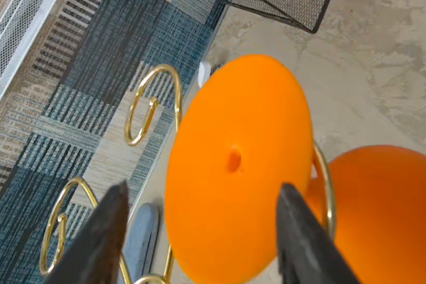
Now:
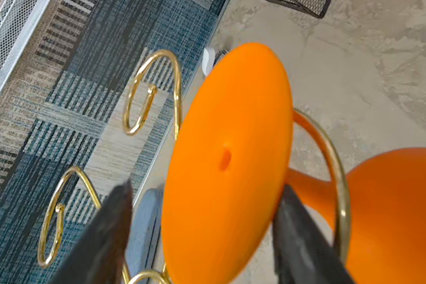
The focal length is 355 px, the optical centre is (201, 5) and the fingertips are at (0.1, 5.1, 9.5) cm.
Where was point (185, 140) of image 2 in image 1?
[189, 144]
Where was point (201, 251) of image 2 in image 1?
[205, 250]
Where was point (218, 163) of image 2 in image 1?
[226, 165]
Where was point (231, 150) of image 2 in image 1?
[240, 152]
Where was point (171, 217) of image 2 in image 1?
[176, 219]
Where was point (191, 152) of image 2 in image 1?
[197, 155]
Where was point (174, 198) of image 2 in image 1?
[179, 200]
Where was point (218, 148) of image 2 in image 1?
[226, 151]
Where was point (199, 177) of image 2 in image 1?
[206, 178]
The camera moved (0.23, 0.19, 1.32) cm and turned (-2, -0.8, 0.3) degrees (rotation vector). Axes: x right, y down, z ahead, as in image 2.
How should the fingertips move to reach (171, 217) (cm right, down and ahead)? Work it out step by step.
In image 1: (176, 219)
Lens distortion: small
Corrected for the turn = (176, 219) rotated by (2, 0.8, -0.3) degrees = (182, 202)
Shift in y = 202 − 217 = -15 px
Pixels from centre = 202 − 5 = 197 px
Depth = (focal length × move down − pixels from centre × move ahead) / shift = (355 × 0.19 − 197 × 1.32) / (-15) = (67.45 − 260.04) / (-15) = -192.59 / (-15) = 12.8 cm
Right of the camera ≈ -1.1 cm
Down from the camera ≈ 7.2 cm
From the fingertips = (right, down, depth) − fingertips = (-1.1, 7.2, 12.8) − (0.1, 5.1, 9.5) = (-1.2, 2.1, 3.3) cm
Would closing now pinch that exact spot? no
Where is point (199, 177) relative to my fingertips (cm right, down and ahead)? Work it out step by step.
In image 1: (206, 178)
Lens distortion: small, but non-square pixels can throw off triangulation
Depth ≈ 12.4 cm
Right of the camera ≈ 0.0 cm
Down from the camera ≈ 5.6 cm
From the fingertips = (right, down, depth) − fingertips = (0.0, 5.6, 12.4) − (0.1, 5.1, 9.5) = (-0.1, 0.5, 2.9) cm
Would closing now pinch that exact spot? no
